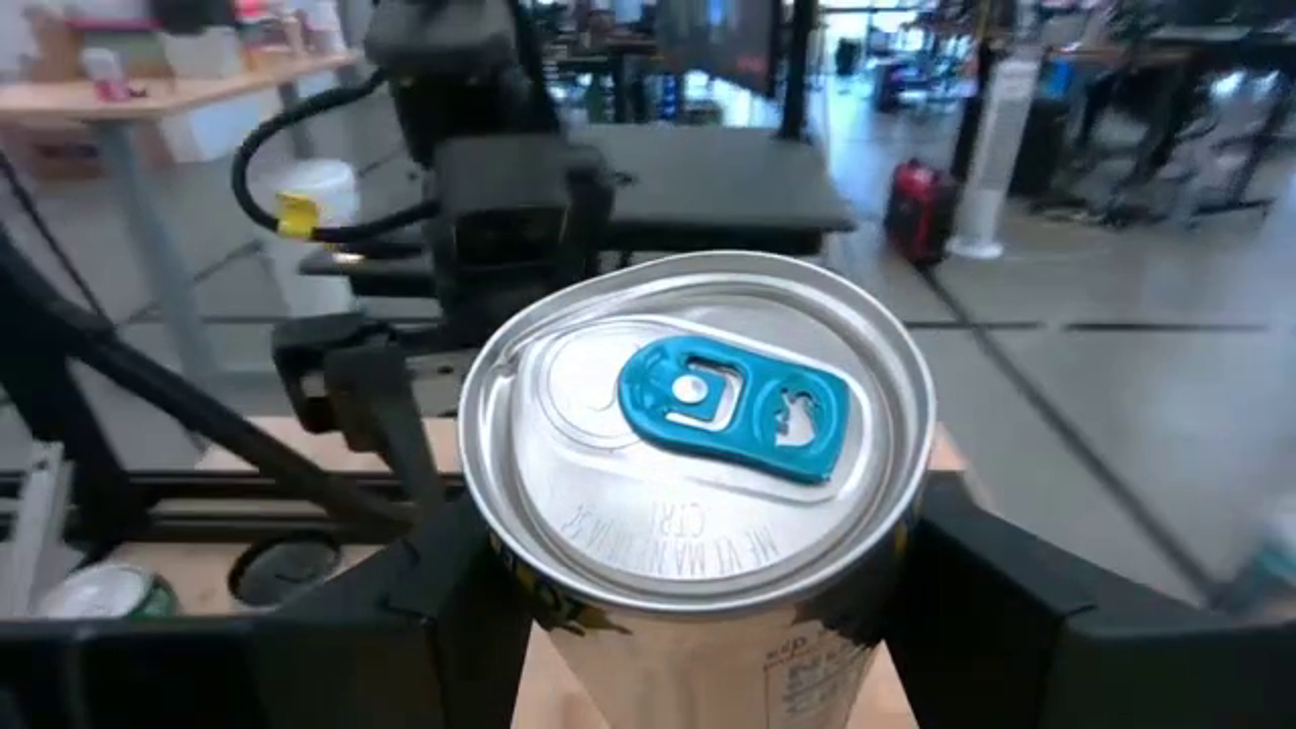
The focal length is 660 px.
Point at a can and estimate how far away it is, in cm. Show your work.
Position in the image: (699, 401)
Edges: (470, 490), (918, 490)
Size in the image = 918 - 470 = 448 px
True size ≈ 4.7 cm
Depth = focal length · true size / size in the image = 660 · 4.7 / 448 = 6.9 cm
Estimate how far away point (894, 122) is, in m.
4.418
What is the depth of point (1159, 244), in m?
3.397
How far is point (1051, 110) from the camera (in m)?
3.529
